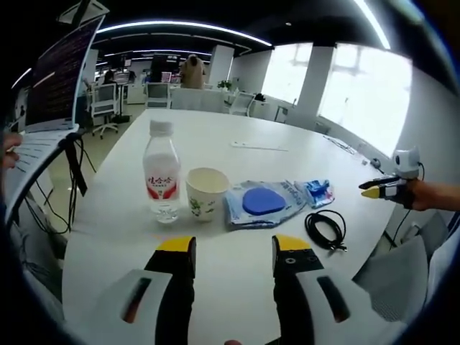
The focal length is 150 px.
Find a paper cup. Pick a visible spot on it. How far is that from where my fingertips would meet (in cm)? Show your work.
Where the fingertips would meet: pixel (231, 230), depth ≈ 12.4 cm
Paper cup: pixel (204, 192), depth ≈ 22.0 cm
Forward = object depth − fingertip depth = 22.0 − 12.4 = 9.6 cm
Right of the fingertips ≈ -4.1 cm
Down from the fingertips ≈ -1.9 cm
Distance = √(forward² + right² + down²) = √(9.6² + (-4.1)² + (-1.9)²) = 10.6 cm
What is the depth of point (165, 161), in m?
0.180
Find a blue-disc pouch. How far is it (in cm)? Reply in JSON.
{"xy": [260, 203], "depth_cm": 32.9}
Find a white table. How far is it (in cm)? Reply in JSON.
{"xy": [302, 154], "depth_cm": 70.8}
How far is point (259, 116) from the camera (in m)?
3.472
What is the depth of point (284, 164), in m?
0.555
